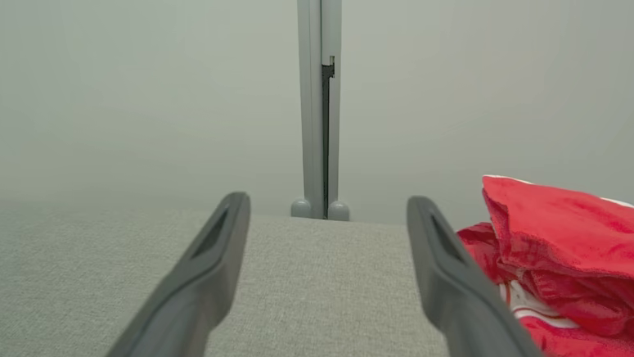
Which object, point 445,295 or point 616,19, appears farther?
point 616,19

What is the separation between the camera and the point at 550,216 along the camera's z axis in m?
0.277

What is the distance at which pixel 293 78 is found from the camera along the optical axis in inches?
25.58

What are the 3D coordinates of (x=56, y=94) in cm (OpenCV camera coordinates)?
(-48.2, -15.5, 75.0)

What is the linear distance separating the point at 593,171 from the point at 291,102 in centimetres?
49.6

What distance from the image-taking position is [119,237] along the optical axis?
0.400 m

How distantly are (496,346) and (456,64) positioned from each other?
0.590m

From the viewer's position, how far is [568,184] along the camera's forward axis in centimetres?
62.6

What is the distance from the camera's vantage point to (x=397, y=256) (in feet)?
1.194

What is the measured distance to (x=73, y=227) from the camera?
0.426 meters

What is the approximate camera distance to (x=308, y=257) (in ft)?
1.181

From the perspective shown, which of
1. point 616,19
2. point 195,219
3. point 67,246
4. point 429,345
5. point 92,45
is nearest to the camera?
point 429,345

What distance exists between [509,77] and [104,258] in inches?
22.46

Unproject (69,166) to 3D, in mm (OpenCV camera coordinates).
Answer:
(-493, -24, 809)

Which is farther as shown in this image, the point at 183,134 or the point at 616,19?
the point at 183,134

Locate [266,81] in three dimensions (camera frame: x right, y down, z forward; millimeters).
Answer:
(-83, -159, 660)

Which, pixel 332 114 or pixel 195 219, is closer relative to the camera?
pixel 195 219

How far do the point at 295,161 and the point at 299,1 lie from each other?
258 mm

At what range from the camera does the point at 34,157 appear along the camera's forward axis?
0.819 metres

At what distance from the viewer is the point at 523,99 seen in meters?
0.592

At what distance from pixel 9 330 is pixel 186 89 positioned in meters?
0.490

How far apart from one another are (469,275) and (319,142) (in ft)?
2.022

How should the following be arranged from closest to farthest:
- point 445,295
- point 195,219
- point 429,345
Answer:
point 445,295
point 429,345
point 195,219
